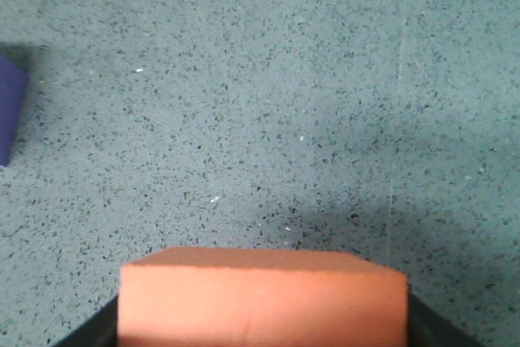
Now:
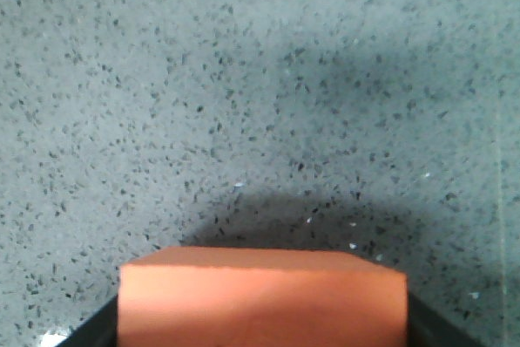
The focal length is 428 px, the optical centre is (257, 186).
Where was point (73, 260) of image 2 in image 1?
[110, 234]
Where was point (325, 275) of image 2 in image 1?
moved
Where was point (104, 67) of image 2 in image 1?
[145, 118]
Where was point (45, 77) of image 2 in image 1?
[109, 121]
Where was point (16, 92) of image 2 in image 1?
[91, 130]
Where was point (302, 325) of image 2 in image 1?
moved
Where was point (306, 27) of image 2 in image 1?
[273, 100]
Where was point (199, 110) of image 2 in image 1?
[199, 148]
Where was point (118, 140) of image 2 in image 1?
[147, 163]
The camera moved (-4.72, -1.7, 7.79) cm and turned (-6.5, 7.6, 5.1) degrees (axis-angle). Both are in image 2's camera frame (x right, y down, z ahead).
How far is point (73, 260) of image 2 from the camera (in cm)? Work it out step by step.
Match in image 1: (110, 234)
Lens distortion: small
Corrected for the turn = (110, 234) rotated by (6.5, -7.6, -5.1) degrees = (48, 203)
Parallax in y = 203 - 260 = -57 px
Pixels from centre = 203 - 186 = 17 px
Depth = (focal length * move down - pixels from centre * move ahead) / parallax = (428 * (-1.7) - 17 * 7.79) / (-57) = (-727.6 - 132.43) / (-57) = -860.03 / (-57) = 15.1 cm
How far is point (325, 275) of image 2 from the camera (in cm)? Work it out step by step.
Match in image 1: it moved, so can't triangulate
Estimated depth: about 8.7 cm
